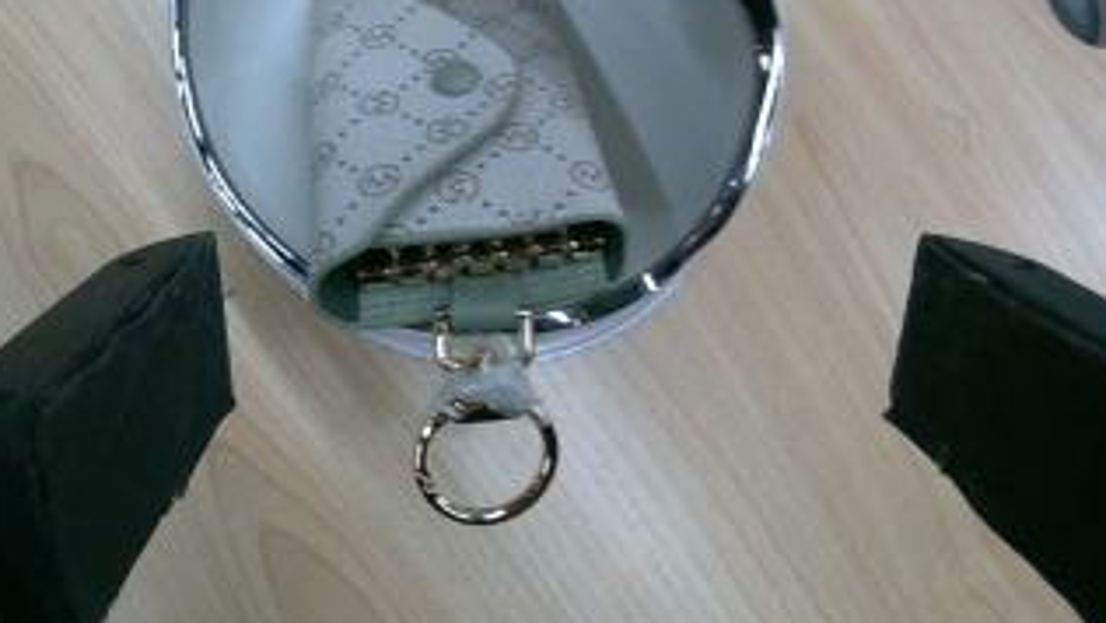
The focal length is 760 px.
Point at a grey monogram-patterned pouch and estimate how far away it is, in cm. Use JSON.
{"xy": [467, 208], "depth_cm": 14.7}
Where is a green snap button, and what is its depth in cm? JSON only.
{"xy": [456, 75], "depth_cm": 16.4}
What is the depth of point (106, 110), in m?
0.223
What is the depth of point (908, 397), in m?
0.091
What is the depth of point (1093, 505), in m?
0.067
